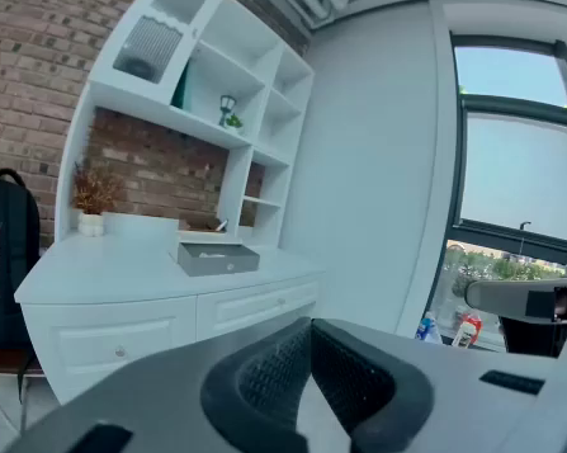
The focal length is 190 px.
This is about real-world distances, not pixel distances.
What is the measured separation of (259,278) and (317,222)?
53.8 centimetres

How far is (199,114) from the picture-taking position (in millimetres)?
869

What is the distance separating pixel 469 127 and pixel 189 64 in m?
1.647

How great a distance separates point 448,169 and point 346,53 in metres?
1.054

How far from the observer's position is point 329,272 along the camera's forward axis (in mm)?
984

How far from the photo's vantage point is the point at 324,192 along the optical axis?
3.344 feet

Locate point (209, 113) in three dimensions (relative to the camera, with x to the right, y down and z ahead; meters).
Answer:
(-0.397, -0.587, 0.903)

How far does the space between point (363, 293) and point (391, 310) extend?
16.2 cm

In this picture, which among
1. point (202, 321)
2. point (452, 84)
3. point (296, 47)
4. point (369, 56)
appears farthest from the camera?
point (296, 47)

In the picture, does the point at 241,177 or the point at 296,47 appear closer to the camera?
the point at 241,177

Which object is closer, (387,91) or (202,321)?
(202,321)

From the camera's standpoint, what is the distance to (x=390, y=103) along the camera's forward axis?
0.837 m

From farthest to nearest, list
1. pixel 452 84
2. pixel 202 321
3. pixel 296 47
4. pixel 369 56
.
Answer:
1. pixel 296 47
2. pixel 369 56
3. pixel 452 84
4. pixel 202 321

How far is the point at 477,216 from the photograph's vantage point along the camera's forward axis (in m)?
0.846

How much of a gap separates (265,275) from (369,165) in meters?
0.737

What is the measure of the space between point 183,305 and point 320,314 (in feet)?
2.596

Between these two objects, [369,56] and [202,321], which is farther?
[369,56]

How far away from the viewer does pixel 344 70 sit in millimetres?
1007

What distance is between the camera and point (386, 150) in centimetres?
84.6

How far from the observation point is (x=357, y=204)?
918 mm

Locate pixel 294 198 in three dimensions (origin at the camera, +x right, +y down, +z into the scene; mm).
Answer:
(66, -164, 1113)

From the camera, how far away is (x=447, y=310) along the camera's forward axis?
0.988 meters

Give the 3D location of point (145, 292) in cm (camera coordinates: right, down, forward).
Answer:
(-29.9, 14.0, 36.2)
